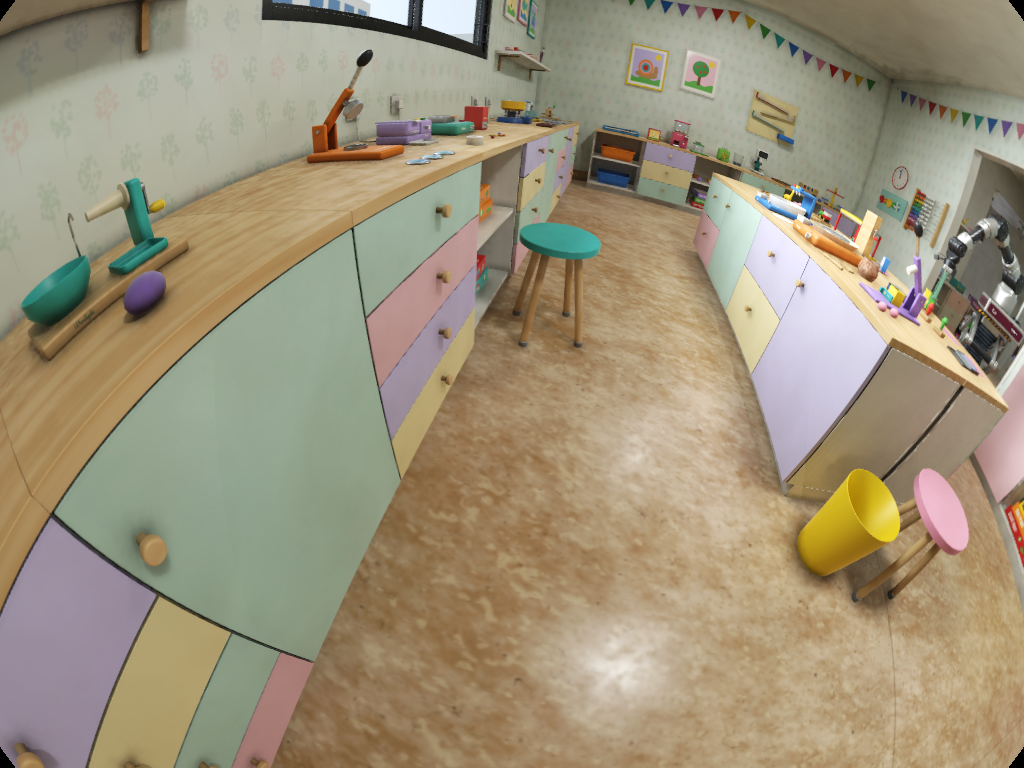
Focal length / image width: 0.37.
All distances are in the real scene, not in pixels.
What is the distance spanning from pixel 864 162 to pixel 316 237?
570.2 cm

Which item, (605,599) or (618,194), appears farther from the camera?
(618,194)

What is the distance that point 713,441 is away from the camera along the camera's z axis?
1187 millimetres

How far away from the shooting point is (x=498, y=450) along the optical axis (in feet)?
3.61

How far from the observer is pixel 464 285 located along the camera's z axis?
106.6 cm

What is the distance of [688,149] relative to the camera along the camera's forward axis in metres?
3.39

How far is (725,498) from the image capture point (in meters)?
1.01

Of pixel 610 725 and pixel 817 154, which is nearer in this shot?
pixel 610 725

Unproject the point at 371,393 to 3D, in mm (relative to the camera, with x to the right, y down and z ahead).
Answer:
(-259, 18, 666)

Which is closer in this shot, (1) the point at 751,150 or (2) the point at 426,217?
(2) the point at 426,217

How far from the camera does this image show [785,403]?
106.6 centimetres

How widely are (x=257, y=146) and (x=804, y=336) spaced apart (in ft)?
5.82

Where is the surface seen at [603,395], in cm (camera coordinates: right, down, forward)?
(32.4, 4.1, 131.3)

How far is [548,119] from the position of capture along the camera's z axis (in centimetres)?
278.2

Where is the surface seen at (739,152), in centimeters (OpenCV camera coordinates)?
(262.9, -267.5, 324.4)

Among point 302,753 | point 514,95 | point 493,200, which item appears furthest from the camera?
point 514,95

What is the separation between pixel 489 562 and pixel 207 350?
0.77 metres

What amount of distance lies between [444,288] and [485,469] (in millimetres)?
507

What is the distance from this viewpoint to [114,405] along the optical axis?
0.601 ft

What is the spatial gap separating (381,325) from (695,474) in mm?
1003

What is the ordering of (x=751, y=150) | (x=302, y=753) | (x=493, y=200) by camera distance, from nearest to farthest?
(x=302, y=753) < (x=493, y=200) < (x=751, y=150)

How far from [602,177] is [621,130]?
59.0 centimetres

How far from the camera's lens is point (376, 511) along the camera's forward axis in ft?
2.58
